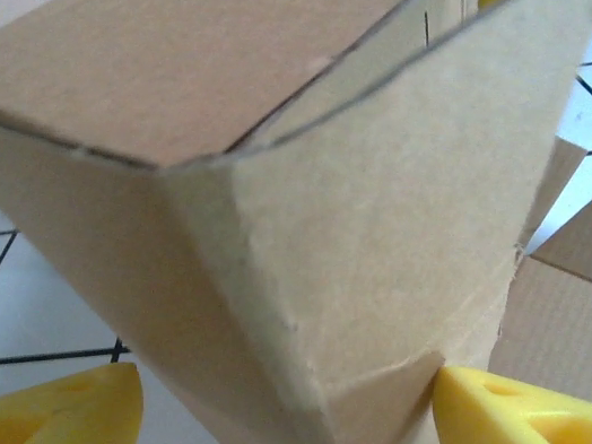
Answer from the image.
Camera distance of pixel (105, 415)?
7.7 centimetres

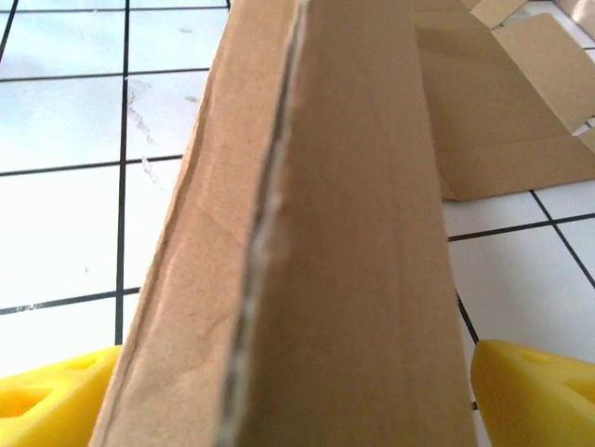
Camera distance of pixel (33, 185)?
24.2 centimetres

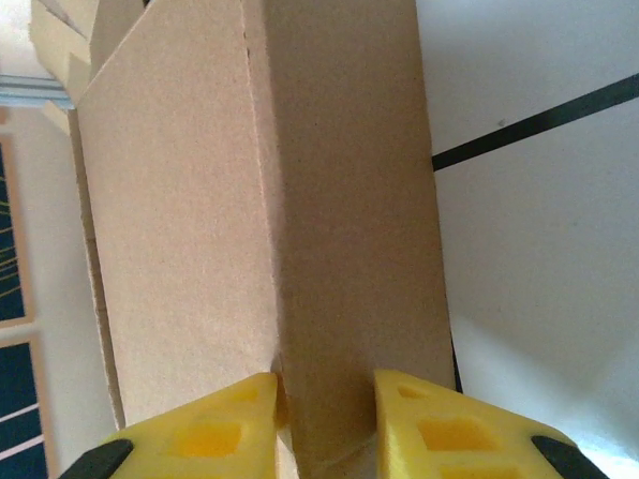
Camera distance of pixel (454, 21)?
10.1 centimetres

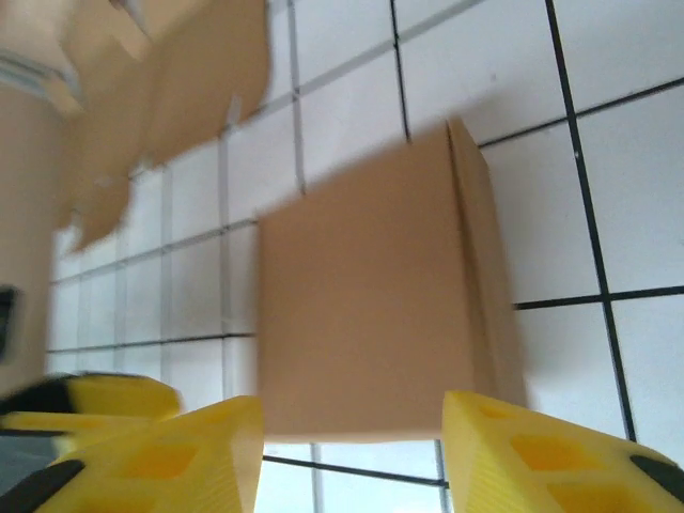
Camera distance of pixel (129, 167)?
52.5 centimetres

